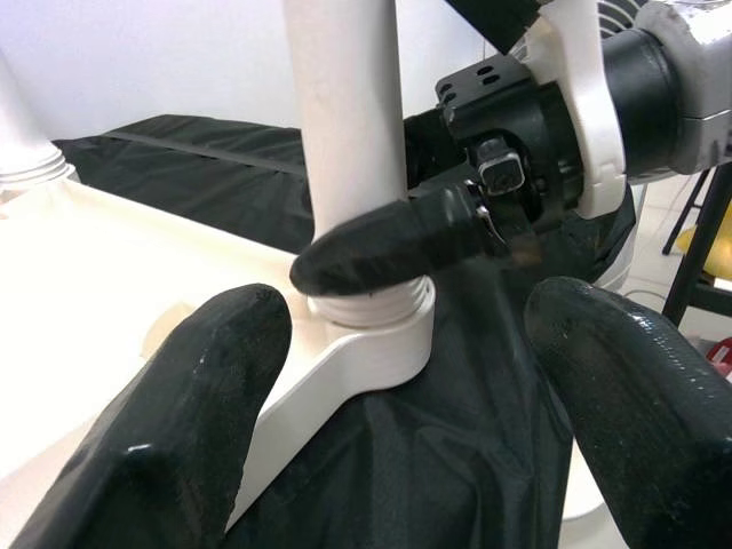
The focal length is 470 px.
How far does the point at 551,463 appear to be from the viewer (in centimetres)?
15.7

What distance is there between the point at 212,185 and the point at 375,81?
0.25 metres

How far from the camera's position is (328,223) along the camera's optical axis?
163 millimetres

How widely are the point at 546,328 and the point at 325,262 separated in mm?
80

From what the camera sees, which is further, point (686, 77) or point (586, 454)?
point (686, 77)

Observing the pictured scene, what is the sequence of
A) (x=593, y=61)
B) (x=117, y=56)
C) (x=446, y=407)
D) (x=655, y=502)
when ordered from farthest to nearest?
(x=117, y=56) → (x=446, y=407) → (x=593, y=61) → (x=655, y=502)

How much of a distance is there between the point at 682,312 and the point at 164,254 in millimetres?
887

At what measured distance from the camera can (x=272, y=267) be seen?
8.31 inches

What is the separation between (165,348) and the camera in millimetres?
70

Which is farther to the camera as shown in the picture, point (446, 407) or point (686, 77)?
point (446, 407)

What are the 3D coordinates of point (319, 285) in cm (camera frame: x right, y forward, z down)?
(-1.8, 16.0, 0.4)

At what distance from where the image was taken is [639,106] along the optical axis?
13.2cm

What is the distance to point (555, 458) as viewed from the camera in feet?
0.52

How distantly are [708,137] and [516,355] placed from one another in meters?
0.10

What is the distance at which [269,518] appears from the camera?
0.482 ft

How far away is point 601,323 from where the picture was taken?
7.5cm

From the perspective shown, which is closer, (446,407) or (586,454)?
(586,454)

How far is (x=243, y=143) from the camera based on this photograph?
1.428 feet

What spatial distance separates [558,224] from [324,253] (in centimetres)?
7.6

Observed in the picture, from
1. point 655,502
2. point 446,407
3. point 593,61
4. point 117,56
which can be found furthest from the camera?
point 117,56

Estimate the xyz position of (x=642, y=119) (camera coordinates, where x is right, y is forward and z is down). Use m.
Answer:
(0.079, 0.134, -0.045)

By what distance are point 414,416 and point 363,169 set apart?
0.09 m

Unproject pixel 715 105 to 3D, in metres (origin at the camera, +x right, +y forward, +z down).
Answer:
(0.096, 0.128, -0.047)
